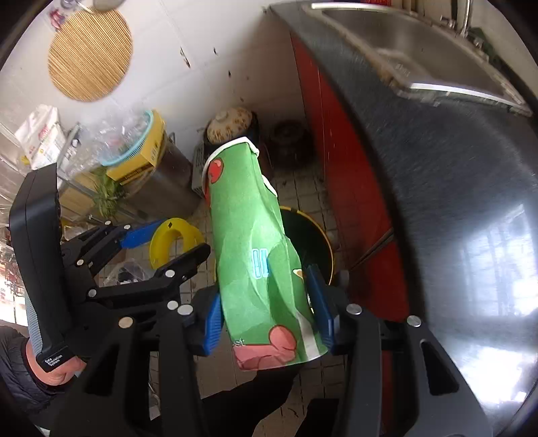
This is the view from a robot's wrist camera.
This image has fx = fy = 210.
which nearer the yellow lid near (x=171, y=239) or the crushed green paper cup near (x=252, y=242)	the crushed green paper cup
true width of the crushed green paper cup near (x=252, y=242)	40 mm
